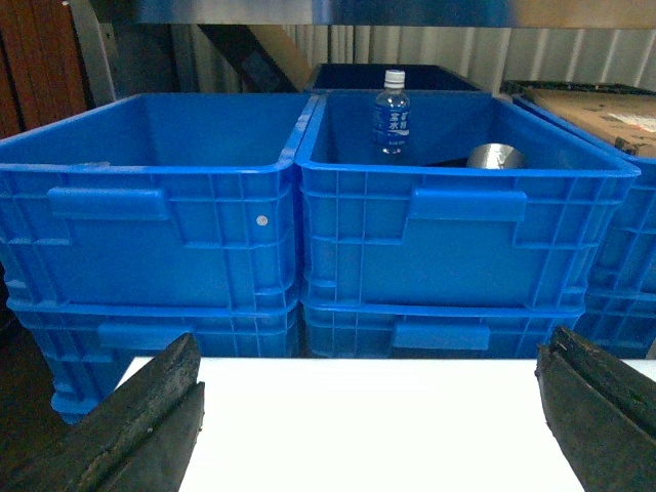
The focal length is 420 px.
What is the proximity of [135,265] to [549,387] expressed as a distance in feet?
1.308

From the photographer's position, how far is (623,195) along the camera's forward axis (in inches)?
14.96

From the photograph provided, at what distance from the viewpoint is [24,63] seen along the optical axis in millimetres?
823

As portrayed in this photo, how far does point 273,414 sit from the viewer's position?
1.283 feet

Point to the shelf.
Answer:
(257, 11)

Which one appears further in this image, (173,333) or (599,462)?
(173,333)

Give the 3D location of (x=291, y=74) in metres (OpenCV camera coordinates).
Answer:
(-0.130, -0.538, 1.214)

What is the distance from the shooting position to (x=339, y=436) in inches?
14.63

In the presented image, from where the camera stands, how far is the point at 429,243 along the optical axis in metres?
0.407

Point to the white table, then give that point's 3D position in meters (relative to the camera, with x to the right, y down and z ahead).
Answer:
(369, 420), at (0.032, 0.154, 0.386)

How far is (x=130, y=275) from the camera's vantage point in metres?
0.415

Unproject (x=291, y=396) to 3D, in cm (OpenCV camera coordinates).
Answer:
(-4.4, 13.9, 40.9)

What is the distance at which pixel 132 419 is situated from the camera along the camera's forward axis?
0.252 ft

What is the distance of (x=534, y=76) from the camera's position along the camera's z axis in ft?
6.022

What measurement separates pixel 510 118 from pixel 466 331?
1.275ft

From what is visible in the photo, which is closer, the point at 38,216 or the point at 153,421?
the point at 153,421

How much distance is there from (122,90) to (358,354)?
0.694 metres

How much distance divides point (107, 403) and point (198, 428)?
0.094 ft

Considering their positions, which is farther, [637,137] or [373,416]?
[637,137]
